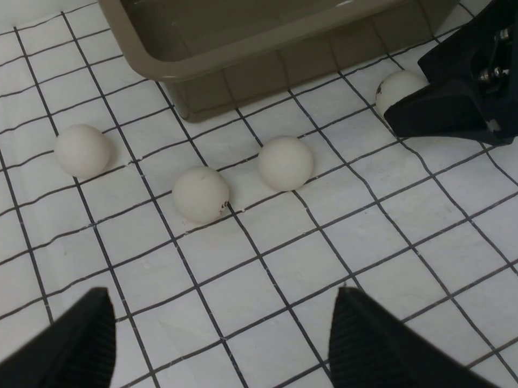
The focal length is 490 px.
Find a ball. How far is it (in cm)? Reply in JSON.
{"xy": [81, 149], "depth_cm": 36.0}
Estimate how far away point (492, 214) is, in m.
0.346
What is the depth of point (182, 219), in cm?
35.8
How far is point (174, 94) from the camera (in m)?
0.362
